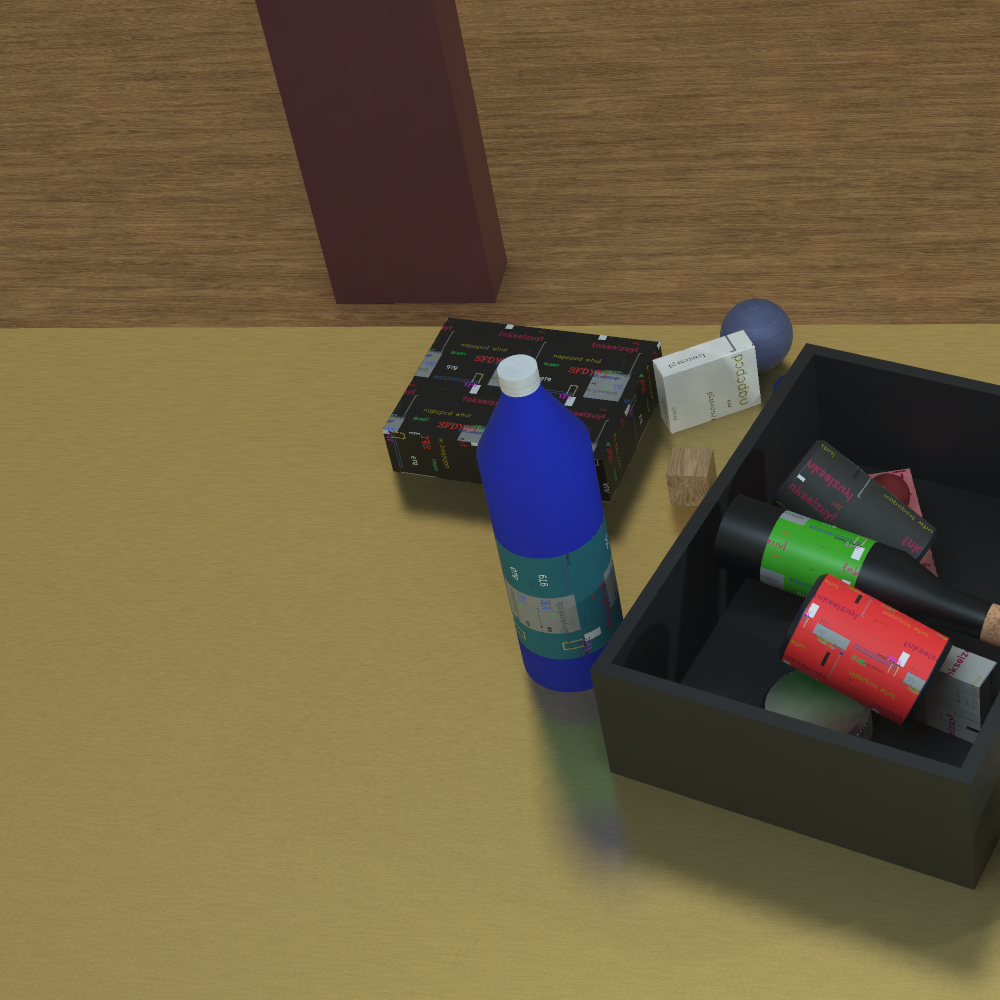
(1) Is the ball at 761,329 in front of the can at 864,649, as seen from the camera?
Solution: no
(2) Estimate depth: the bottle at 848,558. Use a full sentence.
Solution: By my estimate, the bottle at 848,558 is 177cm from the camera.
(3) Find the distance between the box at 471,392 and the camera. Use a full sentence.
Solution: The estimated depth of the box at 471,392 from the camera is 210cm.
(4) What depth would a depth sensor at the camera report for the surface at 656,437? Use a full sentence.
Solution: The surface at 656,437 has a depth from the camera of 209cm.
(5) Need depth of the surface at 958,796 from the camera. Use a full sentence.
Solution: The surface at 958,796 has a depth from the camera of 162cm.
